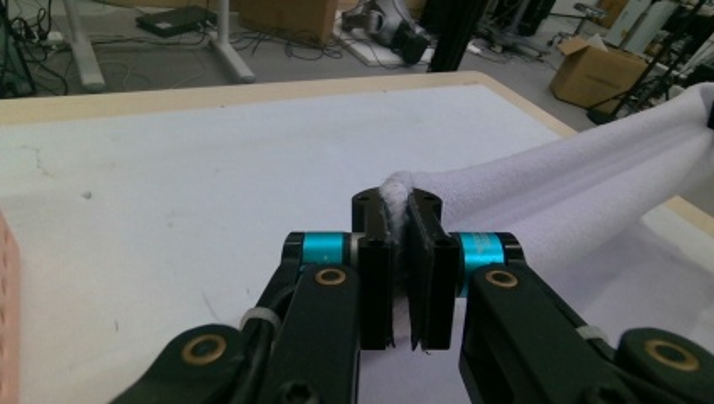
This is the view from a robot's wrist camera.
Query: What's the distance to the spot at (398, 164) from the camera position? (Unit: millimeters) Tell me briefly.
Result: That's 346 mm.
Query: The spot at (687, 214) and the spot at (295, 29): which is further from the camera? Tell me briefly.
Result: The spot at (295, 29) is deeper.
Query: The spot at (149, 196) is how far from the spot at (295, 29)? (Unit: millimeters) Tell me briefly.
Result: They're about 2181 mm apart.
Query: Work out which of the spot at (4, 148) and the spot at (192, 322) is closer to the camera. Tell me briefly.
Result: The spot at (192, 322) is nearer the lens.
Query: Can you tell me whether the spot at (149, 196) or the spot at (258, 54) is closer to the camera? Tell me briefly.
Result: The spot at (149, 196) is the nearer one.
